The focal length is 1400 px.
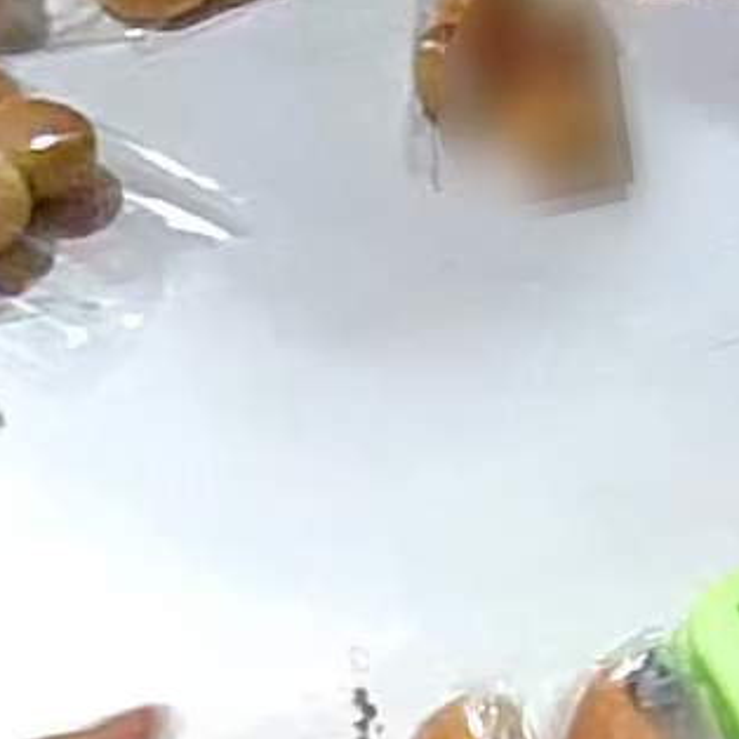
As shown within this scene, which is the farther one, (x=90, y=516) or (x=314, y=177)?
(x=314, y=177)

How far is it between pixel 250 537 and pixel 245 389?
78mm

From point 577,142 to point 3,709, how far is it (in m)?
0.421

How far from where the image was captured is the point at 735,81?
2.728ft

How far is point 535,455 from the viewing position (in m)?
0.648

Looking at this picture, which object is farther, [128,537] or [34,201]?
[34,201]

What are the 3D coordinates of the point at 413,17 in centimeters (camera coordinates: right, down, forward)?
(2.5, -20.0, 79.6)

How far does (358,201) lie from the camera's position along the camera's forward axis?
28.74 inches

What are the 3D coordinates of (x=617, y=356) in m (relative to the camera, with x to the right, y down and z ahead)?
(0.123, -0.006, 0.687)

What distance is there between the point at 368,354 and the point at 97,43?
0.919 ft

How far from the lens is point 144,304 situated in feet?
2.212

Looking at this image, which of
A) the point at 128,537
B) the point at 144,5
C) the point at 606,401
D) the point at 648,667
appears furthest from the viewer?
the point at 144,5

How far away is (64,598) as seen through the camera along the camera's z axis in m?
0.580

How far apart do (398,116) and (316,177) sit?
0.206 ft

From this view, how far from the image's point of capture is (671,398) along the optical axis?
67.0 centimetres

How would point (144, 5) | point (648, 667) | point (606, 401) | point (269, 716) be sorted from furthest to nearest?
point (144, 5)
point (606, 401)
point (269, 716)
point (648, 667)

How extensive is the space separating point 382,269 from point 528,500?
0.490 ft

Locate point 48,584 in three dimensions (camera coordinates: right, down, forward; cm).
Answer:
(-13.2, 8.9, 58.2)

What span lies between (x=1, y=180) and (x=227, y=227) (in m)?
0.111

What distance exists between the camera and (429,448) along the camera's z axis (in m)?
0.646

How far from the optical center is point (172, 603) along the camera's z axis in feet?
1.921

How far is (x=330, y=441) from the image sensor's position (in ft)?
2.111
